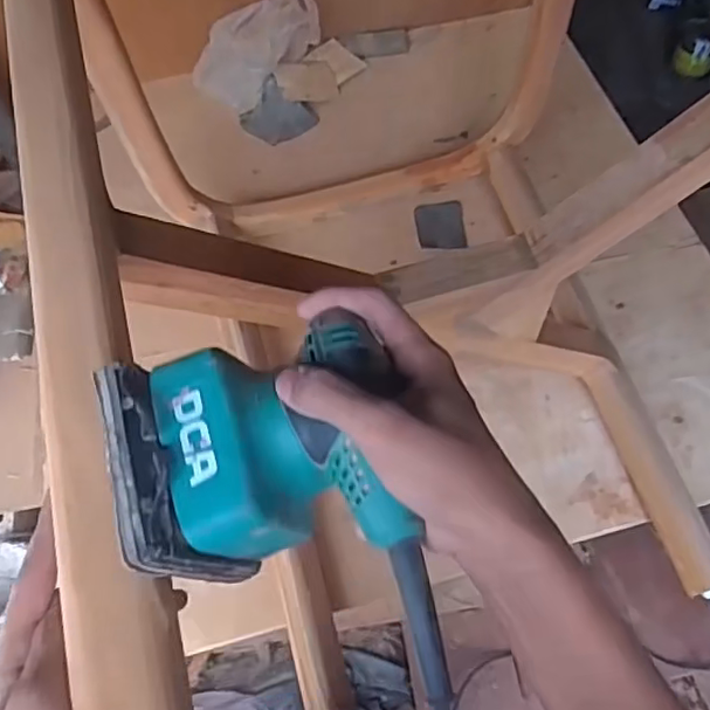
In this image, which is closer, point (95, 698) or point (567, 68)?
point (95, 698)

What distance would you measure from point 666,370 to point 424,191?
0.44 m

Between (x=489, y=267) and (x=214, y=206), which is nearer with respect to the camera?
(x=489, y=267)

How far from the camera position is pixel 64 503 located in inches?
12.92

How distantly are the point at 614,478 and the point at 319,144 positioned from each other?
0.71m

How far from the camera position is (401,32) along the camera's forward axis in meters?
1.27

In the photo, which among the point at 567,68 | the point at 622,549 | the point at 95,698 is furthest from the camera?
the point at 622,549

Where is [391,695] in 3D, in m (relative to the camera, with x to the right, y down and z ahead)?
(0.071, 0.667, 1.342)

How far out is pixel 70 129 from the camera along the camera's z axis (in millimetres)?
446

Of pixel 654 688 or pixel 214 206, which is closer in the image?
pixel 654 688

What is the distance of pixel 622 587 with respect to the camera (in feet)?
4.82

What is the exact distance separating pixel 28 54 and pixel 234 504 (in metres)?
0.36

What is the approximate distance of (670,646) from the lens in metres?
1.38

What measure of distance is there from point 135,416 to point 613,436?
0.69 meters

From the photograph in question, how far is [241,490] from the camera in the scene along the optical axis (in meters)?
0.31

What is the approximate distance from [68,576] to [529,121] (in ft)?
2.93

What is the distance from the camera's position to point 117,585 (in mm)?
307

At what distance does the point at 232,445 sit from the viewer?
31.3cm

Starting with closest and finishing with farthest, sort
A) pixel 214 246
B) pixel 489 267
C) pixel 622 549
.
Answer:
pixel 214 246 → pixel 489 267 → pixel 622 549

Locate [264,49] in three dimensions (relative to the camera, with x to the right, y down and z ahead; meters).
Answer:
(-0.145, -0.492, 1.118)

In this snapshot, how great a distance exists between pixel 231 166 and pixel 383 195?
26.4 centimetres

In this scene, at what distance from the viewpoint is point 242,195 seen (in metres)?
1.08

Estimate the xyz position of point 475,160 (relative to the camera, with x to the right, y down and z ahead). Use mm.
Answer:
(184, -297, 1051)
